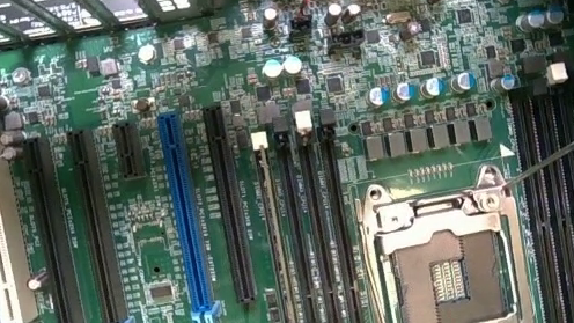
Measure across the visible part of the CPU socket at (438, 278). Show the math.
Physical span ~ 7.8 cm
Edge pixels: (369, 290), (526, 265)
Span in the image = sqrt((526 - 369)**2 + (290 - 265)**2) = 159 px
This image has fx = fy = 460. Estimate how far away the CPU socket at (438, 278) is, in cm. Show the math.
Depth = focal length * physical span / span in the image = 460 * 7.8 / 159 = 22.6 cm
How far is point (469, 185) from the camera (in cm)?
21.8
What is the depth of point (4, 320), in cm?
19.6
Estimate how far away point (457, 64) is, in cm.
21.7
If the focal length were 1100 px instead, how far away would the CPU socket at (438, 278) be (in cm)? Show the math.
Depth = focal length * physical span / span in the image = 1100 * 7.8 / 159 = 54.0 cm
